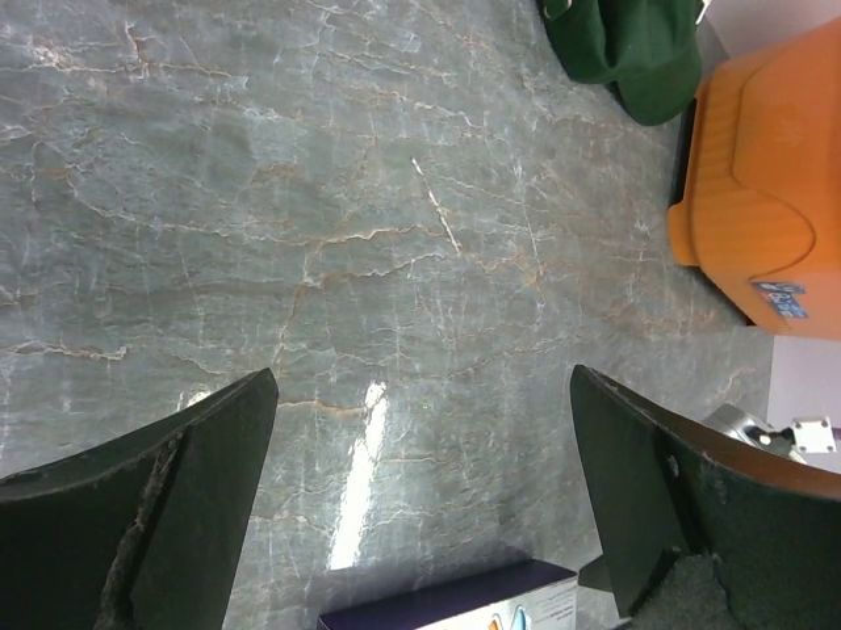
Moving the dark green cap at x=635, y=45 toward the box at x=523, y=596: up or down, as seen in the picture?
1) up 2) down
2)
Does the gripper move away from the dark green cap at x=635, y=45 when it travels right?
1) Yes 2) No
2)
do the fingertips overshoot the dark green cap at x=635, y=45 when the gripper goes 20 cm forward?
1) No 2) Yes
1)
If the gripper wants to line up with the box at x=523, y=596, which way should it move laterally?
1) left 2) right
2)
